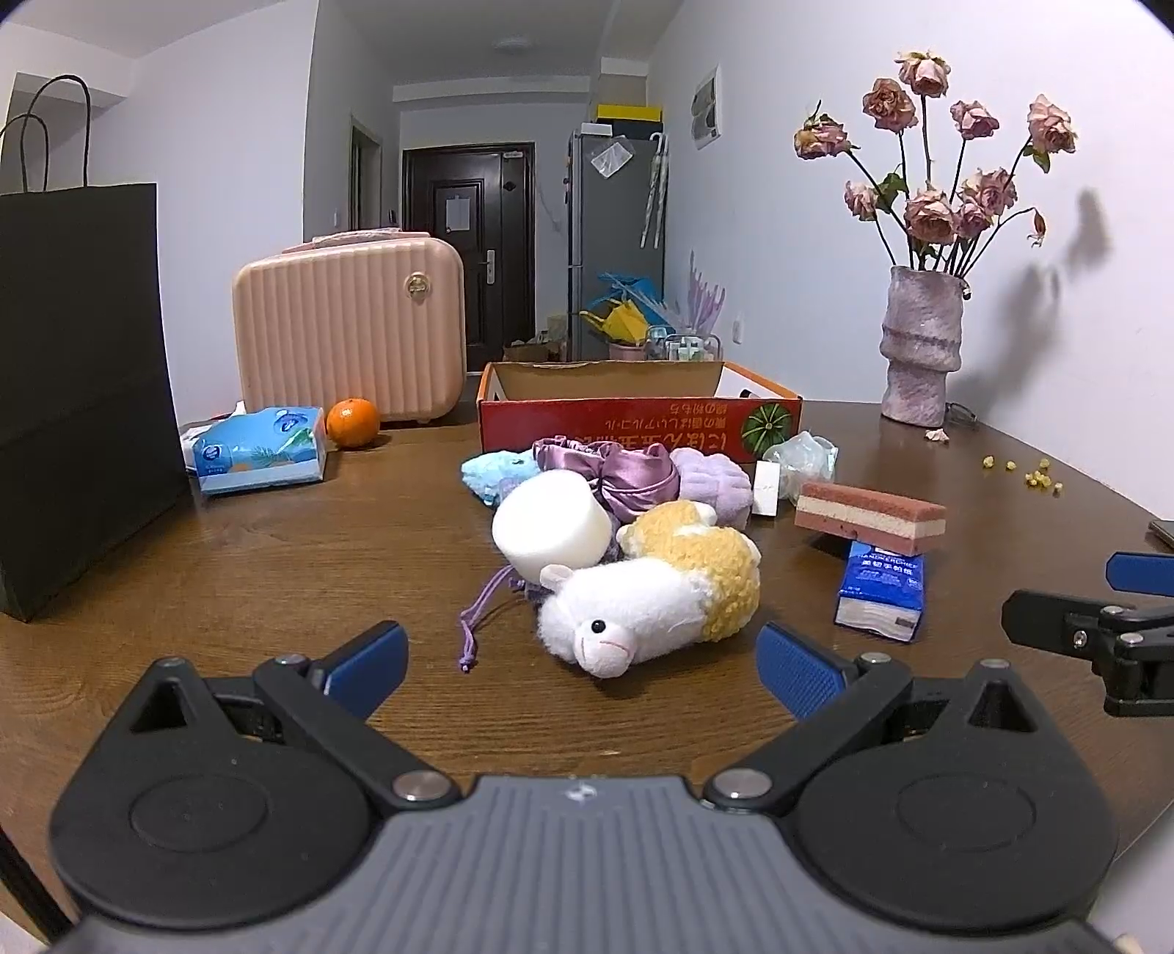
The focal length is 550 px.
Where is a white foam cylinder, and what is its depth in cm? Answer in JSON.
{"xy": [549, 528], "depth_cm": 27.8}
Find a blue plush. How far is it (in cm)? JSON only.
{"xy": [491, 473], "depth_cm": 42.4}
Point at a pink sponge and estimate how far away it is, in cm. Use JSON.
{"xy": [869, 518], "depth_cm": 33.1}
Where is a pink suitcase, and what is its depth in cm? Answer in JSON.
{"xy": [348, 331], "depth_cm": 60.1}
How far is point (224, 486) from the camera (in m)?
0.454
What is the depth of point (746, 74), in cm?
155.6
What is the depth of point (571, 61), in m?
3.275
